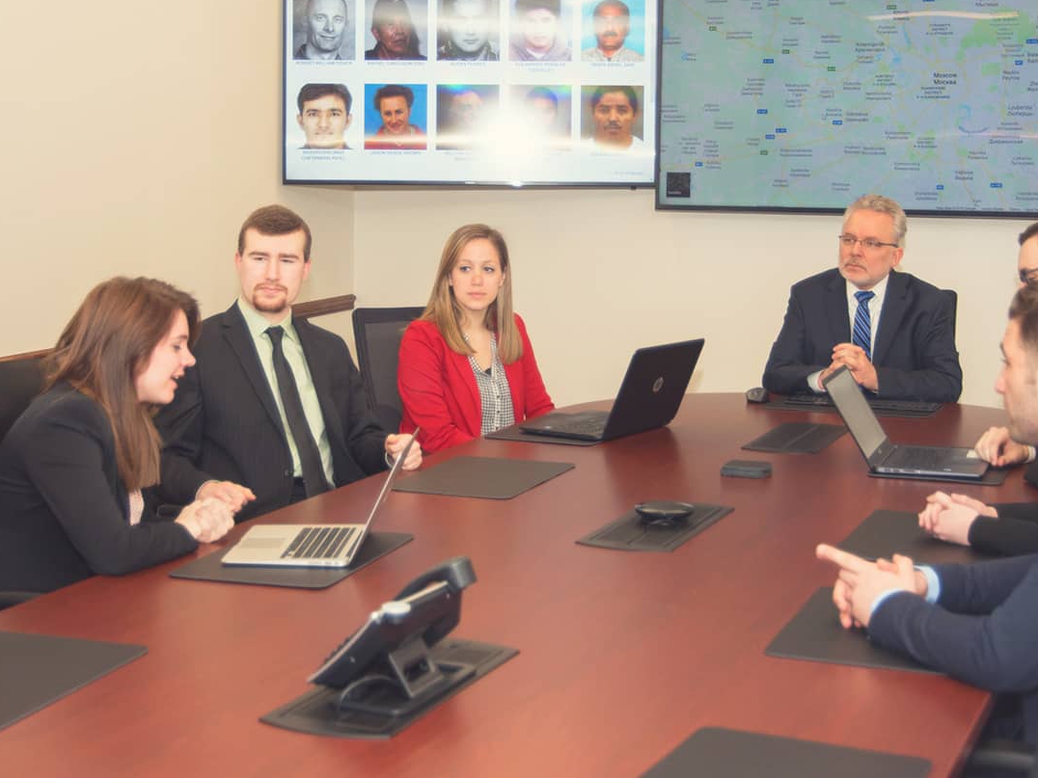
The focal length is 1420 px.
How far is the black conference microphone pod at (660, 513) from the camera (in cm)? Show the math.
Opposite edges: (633, 512), (695, 512)
True size: about 11.8 cm
Size in the image = 695 - 633 = 62 px
Depth = focal length * true size / size in the image = 1420 * 11.8 / 62 = 270.3 cm
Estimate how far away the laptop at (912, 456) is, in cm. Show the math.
Opposite edges: (824, 379), (981, 480)
True size: about 43.1 cm
Size in the image = sqrt((981 - 824)^2 + (480 - 379)^2) = 187 px
Depth = focal length * true size / size in the image = 1420 * 43.1 / 187 = 327.3 cm
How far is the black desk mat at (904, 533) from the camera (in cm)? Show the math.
Opposite edges: (838, 542), (969, 555)
True size: about 24.0 cm
Size in the image = sqrt((969 - 838)^2 + (555 - 542)^2) = 132 px
Depth = focal length * true size / size in the image = 1420 * 24.0 / 132 = 258.2 cm
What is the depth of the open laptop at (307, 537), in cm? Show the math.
Opposite edges: (220, 562), (417, 442)
True size: about 40.2 cm
Size in the image = sqrt((417 - 220)^2 + (562 - 442)^2) = 231 px
Depth = focal length * true size / size in the image = 1420 * 40.2 / 231 = 247.1 cm
